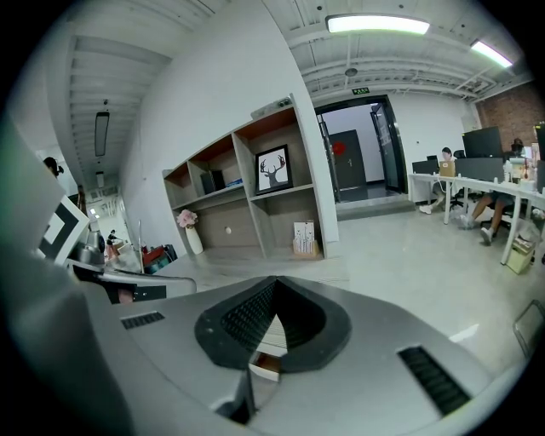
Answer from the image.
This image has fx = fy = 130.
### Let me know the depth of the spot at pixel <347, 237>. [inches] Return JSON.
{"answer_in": 76.4}

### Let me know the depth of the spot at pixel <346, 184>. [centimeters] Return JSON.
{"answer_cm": 380.4}

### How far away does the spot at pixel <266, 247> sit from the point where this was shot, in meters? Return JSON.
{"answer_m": 0.565}

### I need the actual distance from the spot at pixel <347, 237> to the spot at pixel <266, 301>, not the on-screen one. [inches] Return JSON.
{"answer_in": 87.1}

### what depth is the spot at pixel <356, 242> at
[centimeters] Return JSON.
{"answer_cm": 171.9}

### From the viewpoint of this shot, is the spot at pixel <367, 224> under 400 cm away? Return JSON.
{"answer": true}

